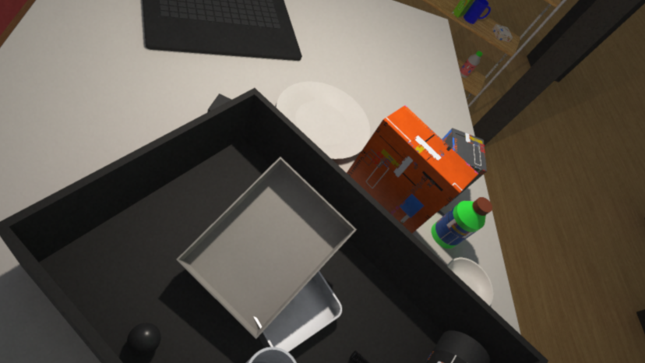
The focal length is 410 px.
<question>What's the distance to the bottle at (461, 222) from the camera position, in centimeters? Leave out the unit.</question>
<answer>71.9</answer>
<question>At what distance from the camera does the plate at (326, 118) appear, in centimeters? Leave out the unit.</question>
<answer>85.9</answer>
<question>Tell me how far into the scene the box at (410, 169) sits, measured from the camera. (Unit: centimeters) Leave out the unit.</question>
<answer>63.9</answer>
<question>Looking at this photo, would you say point (163, 193) is nearer to the camera than point (346, 118)?</question>
<answer>yes</answer>
<question>Camera-to-tray at (266, 246) range, in centimeters? Leave out the unit.</question>
<answer>58.3</answer>
<question>In this picture, how far from the camera is point (204, 237), in centimeters? Leave out the unit.</question>
<answer>56.3</answer>
<question>Measure the straight-line distance from the plate at (326, 118) to the bottle at (461, 222). (Unit: centimeters) Leave out the unit.</question>
<answer>34.1</answer>
<question>What is the depth value of point (50, 244), in centimeters? Leave out the unit.</question>
<answer>52.4</answer>
